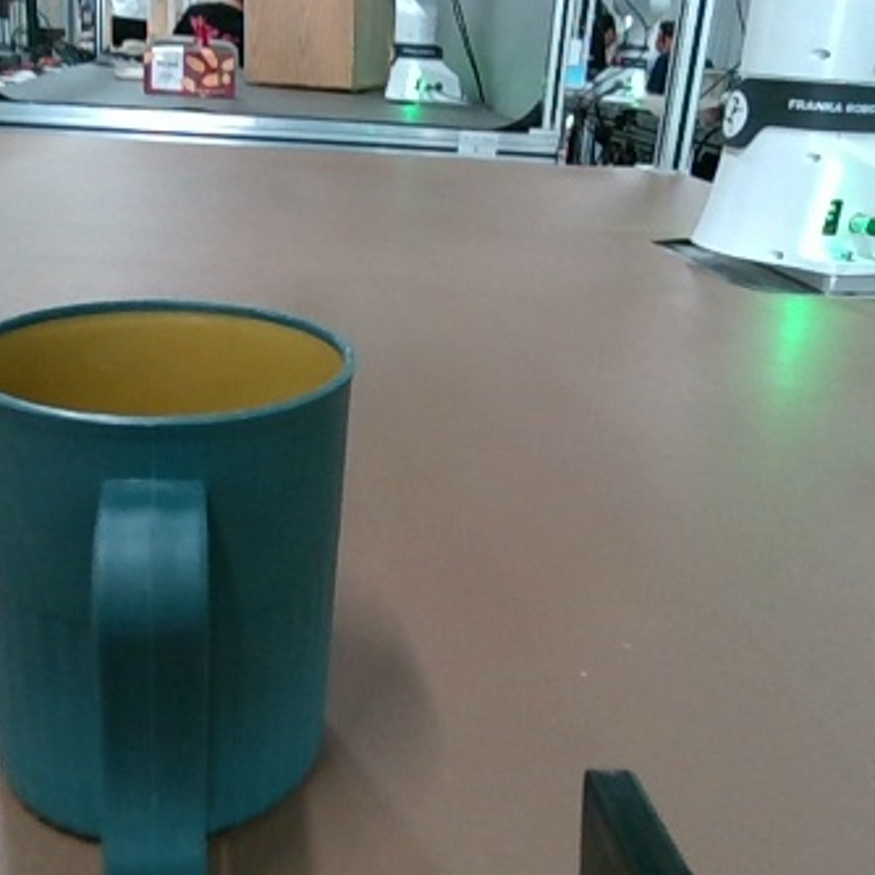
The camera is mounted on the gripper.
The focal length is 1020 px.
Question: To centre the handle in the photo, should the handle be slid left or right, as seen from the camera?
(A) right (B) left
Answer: (A)

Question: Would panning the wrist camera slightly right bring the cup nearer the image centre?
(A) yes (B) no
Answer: (B)

